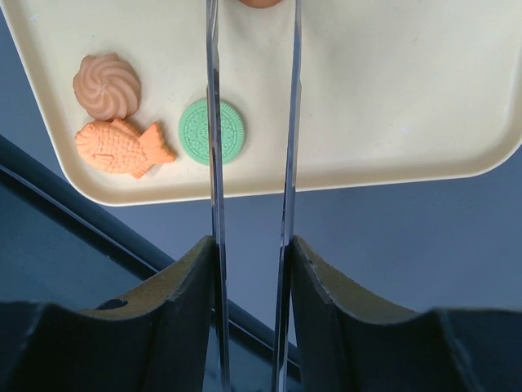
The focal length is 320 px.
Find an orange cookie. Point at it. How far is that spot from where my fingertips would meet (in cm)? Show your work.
Where the fingertips would meet: at (252, 242), depth ≈ 14.9 cm
Orange cookie: at (112, 147), depth ≈ 20.8 cm
Ahead = object depth - fingertip depth = 20.8 - 14.9 = 5.9 cm
Right of the fingertips ≈ -9.3 cm
Down from the fingertips ≈ -5.4 cm
Distance = √(ahead² + right² + down²) = √(5.9² + (-9.3)² + (-5.4)²) = 12.3 cm
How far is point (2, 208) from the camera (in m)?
0.251
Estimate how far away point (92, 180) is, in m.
0.232
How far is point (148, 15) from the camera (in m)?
0.190
